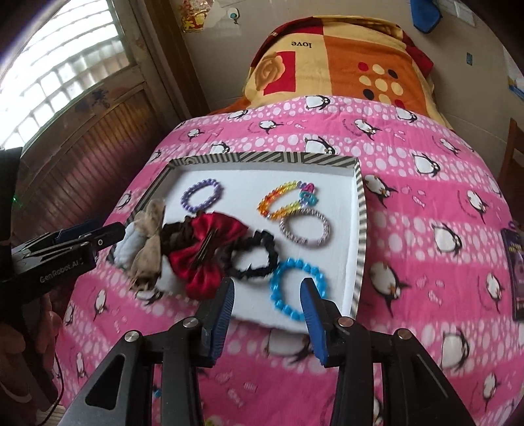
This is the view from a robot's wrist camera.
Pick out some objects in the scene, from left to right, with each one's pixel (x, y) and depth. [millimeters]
1. red bow hair tie: [195, 264]; 213 mm
2. purple beaded bracelet: [218, 188]; 299 mm
3. black scrunchie: [264, 238]; 224 mm
4. blue beaded bracelet: [276, 296]; 190 mm
5. silver bracelet: [288, 234]; 230 mm
6. orange beaded bracelet: [307, 197]; 253 mm

